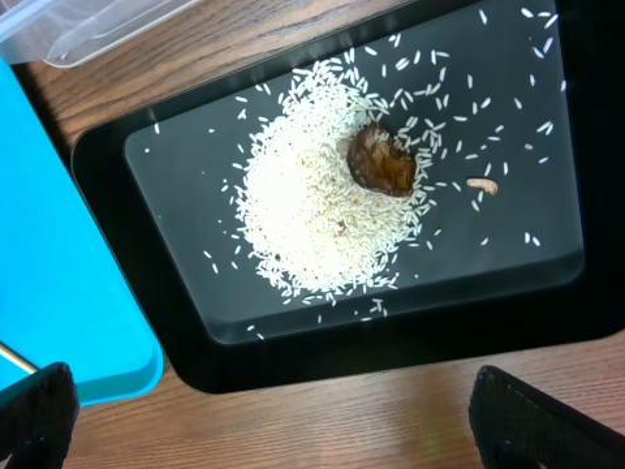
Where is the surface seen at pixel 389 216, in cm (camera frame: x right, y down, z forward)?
(4.5, -1.0, 25.7)

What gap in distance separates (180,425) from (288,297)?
17.1 cm

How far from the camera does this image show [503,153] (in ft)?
0.782

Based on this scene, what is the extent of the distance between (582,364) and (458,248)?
11.7 centimetres

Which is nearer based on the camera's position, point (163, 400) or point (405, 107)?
point (405, 107)

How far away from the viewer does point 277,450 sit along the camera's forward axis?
0.355 m

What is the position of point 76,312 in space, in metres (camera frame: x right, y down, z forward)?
(-0.187, 0.061, 0.316)

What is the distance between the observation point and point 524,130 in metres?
0.233

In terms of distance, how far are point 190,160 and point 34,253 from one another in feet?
0.497

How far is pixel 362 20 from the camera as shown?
0.711 feet

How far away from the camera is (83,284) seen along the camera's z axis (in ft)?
1.001

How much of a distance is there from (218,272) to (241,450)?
0.176 metres

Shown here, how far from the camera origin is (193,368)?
290 mm

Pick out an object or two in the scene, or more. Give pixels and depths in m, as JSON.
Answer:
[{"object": "black tray", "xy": [612, 272], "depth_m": 0.243}]

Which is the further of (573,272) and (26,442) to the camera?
(573,272)

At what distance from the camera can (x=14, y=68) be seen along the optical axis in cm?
24.8

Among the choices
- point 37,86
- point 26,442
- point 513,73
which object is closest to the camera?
point 26,442

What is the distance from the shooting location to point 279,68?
0.230 metres
